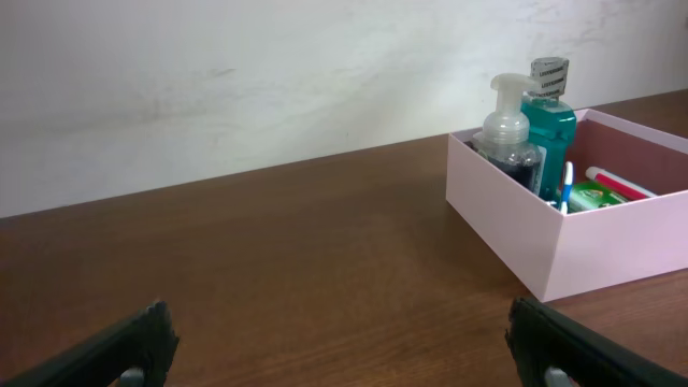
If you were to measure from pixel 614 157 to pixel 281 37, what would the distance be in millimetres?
494

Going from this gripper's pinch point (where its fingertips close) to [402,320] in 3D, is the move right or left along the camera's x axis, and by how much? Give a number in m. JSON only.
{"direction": "right", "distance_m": 0.050}

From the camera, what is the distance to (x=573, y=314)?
0.284 metres

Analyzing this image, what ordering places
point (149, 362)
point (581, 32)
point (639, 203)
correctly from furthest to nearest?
point (581, 32)
point (639, 203)
point (149, 362)

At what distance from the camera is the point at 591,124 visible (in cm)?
44.0

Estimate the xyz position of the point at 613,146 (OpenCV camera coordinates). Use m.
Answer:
(0.331, -0.059, 0.428)

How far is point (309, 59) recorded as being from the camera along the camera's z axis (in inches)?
22.40

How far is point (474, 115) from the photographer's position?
2.217ft

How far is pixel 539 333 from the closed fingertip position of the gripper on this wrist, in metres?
0.048

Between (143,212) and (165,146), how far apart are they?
0.116m

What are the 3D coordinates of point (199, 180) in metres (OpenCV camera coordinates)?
(-0.256, -0.025, 0.608)

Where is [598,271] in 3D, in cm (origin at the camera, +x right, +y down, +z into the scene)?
(21.1, 6.4, 28.9)

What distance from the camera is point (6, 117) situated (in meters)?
0.509

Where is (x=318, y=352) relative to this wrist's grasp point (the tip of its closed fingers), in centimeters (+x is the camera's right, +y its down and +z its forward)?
(-2.1, 9.4, 18.7)

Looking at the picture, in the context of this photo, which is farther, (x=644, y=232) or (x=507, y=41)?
(x=507, y=41)

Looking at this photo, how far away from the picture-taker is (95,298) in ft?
1.213

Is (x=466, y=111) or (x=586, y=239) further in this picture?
(x=466, y=111)

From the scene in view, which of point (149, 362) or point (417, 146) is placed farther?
point (417, 146)

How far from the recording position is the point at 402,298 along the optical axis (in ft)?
1.054

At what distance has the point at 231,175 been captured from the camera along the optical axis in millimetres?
609

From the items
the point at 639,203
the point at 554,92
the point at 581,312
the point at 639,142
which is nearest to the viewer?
the point at 639,203

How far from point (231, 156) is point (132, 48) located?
0.694 feet

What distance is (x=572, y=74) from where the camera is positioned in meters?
0.686

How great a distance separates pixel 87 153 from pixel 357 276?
0.492 m

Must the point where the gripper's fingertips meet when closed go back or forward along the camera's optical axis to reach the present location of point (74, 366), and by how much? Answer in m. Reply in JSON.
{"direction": "back", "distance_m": 0.034}

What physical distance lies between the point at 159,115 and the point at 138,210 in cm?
15.3

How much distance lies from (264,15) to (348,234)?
14.30 inches
